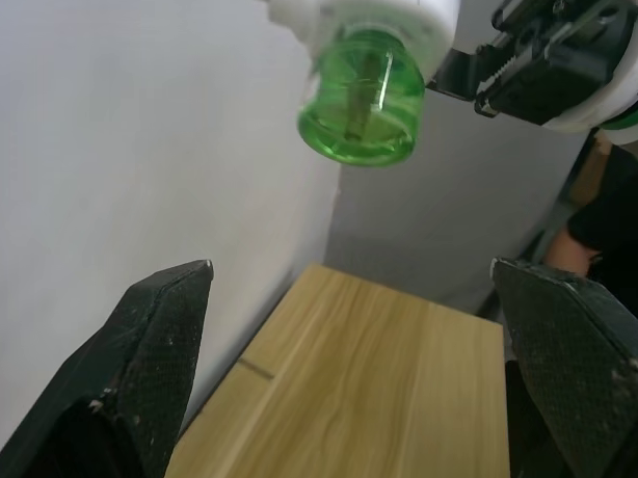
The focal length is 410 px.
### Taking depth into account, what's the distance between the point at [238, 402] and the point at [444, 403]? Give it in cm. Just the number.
20.8

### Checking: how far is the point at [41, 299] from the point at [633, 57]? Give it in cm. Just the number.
24.1

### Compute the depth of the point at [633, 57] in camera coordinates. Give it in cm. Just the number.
14.1

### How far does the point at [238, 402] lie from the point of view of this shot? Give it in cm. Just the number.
38.7

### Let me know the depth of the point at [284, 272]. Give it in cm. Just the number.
52.4

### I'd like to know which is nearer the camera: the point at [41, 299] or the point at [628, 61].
point at [628, 61]

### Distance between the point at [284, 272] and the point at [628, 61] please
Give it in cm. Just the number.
42.4

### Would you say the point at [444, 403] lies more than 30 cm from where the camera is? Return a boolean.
true

